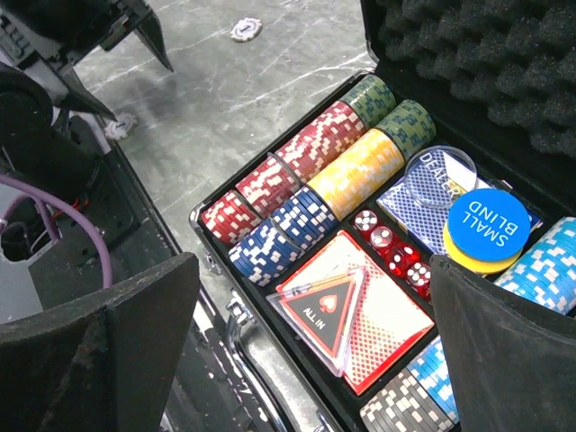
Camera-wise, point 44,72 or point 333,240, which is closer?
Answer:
point 333,240
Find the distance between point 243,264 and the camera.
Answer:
279 mm
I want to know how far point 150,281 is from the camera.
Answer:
115 mm
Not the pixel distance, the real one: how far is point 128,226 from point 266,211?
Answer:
156 mm
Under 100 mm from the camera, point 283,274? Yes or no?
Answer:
no
